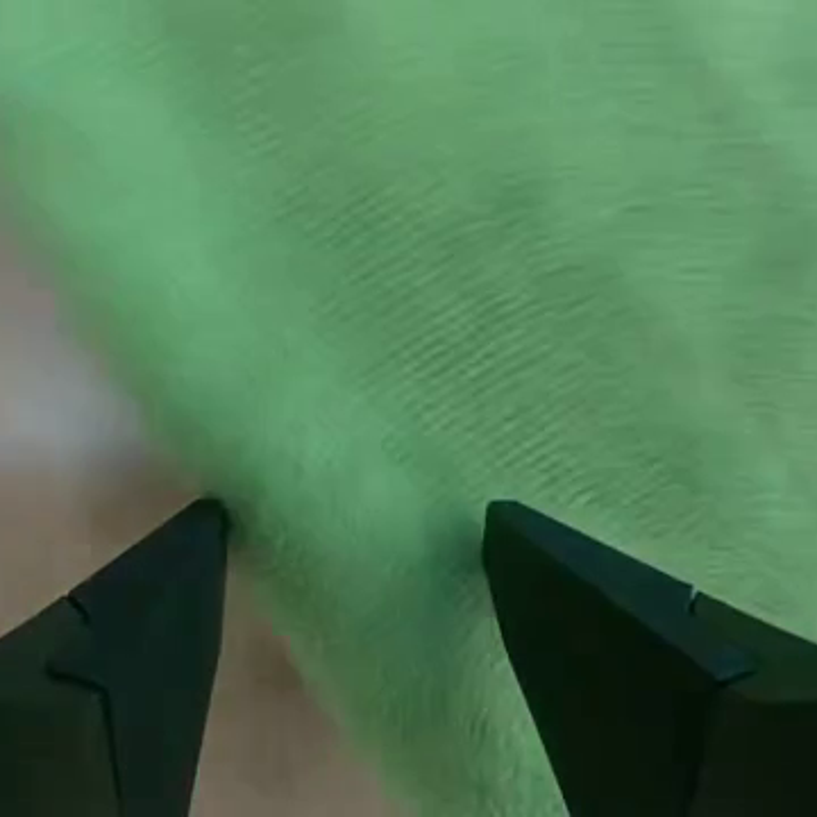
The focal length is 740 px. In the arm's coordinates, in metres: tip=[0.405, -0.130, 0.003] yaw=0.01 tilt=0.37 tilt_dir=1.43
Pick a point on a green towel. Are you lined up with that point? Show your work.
Green towel: pixel (573, 257)
Where the gripper would land: (371, 530)
Error right in the picture ≈ 0.032 m
Error up in the picture ≈ 0.044 m
Picture right, in the arm's axes = (cos(yaw), sin(yaw)) = (cos(0.01), sin(0.01)) = (1.000, 0.010)
Picture up, in the arm's axes = (-sin(yaw), cos(yaw)) = (-0.010, 1.000)
Move = error right · picture right + error up · picture up = 0.032 · (1.000, 0.010) + 0.044 · (-0.010, 1.000) = (0.032, 0.044) m
New position = tip + move = (0.405, -0.130) + (0.032, 0.044) = (0.437, -0.086) m
Distance to move = √(0.032² + 0.044²) = 0.054 m
Lined up (within 0.02 m)? 0.054 ≥ 0.02, so no
